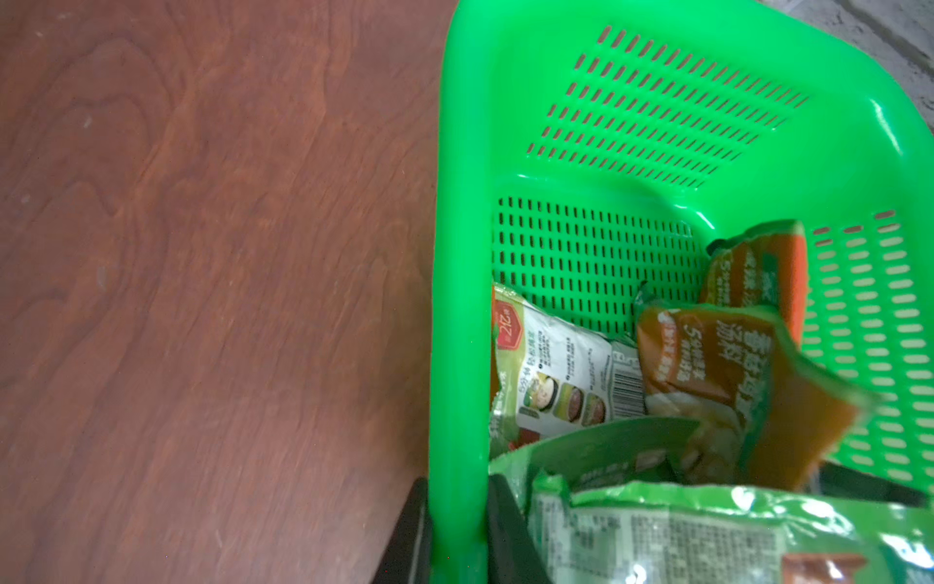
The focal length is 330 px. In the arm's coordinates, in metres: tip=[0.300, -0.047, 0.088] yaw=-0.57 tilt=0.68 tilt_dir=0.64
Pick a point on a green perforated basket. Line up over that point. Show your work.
Green perforated basket: at (643, 126)
Spot straight below the gripper: (460, 484)
Offset right in the picture ≈ 0.109 m
Offset up in the picture ≈ 0.146 m
Picture right, in the arm's axes = (cos(yaw), sin(yaw)) = (cos(-0.57), sin(-0.57)) = (0.842, -0.540)
Picture up, in the arm's axes = (-sin(yaw), cos(yaw)) = (0.540, 0.842)
Move = offset right × picture right + offset up × picture up = 0.109 × (0.842, -0.540) + 0.146 × (0.540, 0.842) = (0.171, 0.064) m
Target = tip + move = (0.300, -0.047) + (0.171, 0.064) = (0.471, 0.017) m
Length of the move = √(0.171² + 0.064²) = 0.183 m
Lined up before moving (within 0.02 m)? 0.183 ≥ 0.02, so no
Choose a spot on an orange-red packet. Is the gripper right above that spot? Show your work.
Orange-red packet: at (757, 272)
Spot straight below the gripper: (460, 484)
Offset right in the picture ≈ 0.162 m
Offset up in the picture ≈ 0.073 m
Picture right, in the arm's axes = (cos(yaw), sin(yaw)) = (cos(-0.57), sin(-0.57)) = (0.842, -0.540)
Picture up, in the arm's axes = (-sin(yaw), cos(yaw)) = (0.540, 0.842)
Move = offset right × picture right + offset up × picture up = 0.162 × (0.842, -0.540) + 0.073 × (0.540, 0.842) = (0.176, -0.026) m
Target = tip + move = (0.300, -0.047) + (0.176, -0.026) = (0.476, -0.073) m
Length of the move = √(0.176² + (-0.026)²) = 0.178 m
Lined up (within 0.02 m)? 0.178 ≥ 0.02, so no
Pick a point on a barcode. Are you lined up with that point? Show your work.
Barcode: at (627, 398)
Spot straight below the gripper: (460, 484)
Offset right in the picture ≈ 0.108 m
Offset up in the picture ≈ 0.013 m
Picture right, in the arm's axes = (cos(yaw), sin(yaw)) = (cos(-0.57), sin(-0.57)) = (0.842, -0.540)
Picture up, in the arm's axes = (-sin(yaw), cos(yaw)) = (0.540, 0.842)
Move = offset right × picture right + offset up × picture up = 0.108 × (0.842, -0.540) + 0.013 × (0.540, 0.842) = (0.098, -0.047) m
Target = tip + move = (0.300, -0.047) + (0.098, -0.047) = (0.398, -0.094) m
Length of the move = √(0.098² + (-0.047)²) = 0.109 m
Lined up (within 0.02 m)? 0.109 ≥ 0.02, so no
